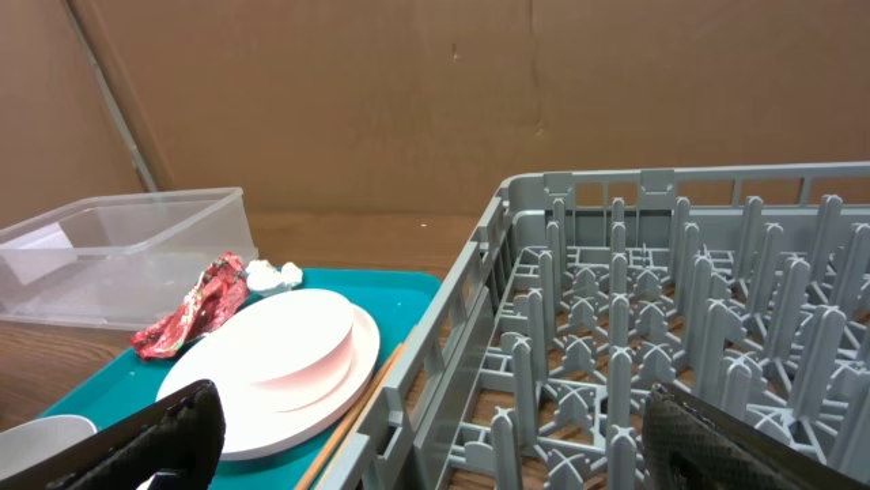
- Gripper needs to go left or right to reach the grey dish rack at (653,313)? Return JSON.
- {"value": "right"}
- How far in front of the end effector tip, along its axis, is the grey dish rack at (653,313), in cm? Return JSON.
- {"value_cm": 22.1}
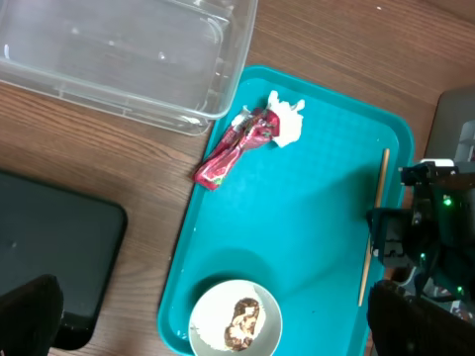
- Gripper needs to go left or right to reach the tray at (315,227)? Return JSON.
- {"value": "right"}
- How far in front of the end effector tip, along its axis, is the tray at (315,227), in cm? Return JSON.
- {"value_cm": 32.5}
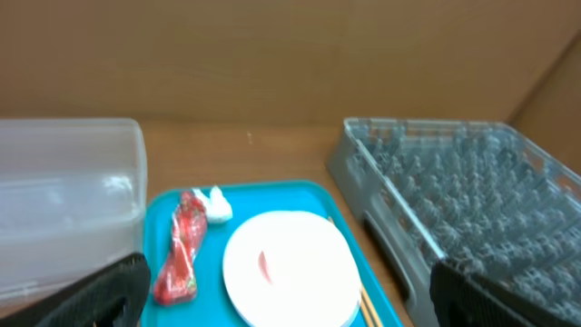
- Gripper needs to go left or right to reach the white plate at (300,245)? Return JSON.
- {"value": "right"}
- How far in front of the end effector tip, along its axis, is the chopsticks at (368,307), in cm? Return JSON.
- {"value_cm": 20.4}
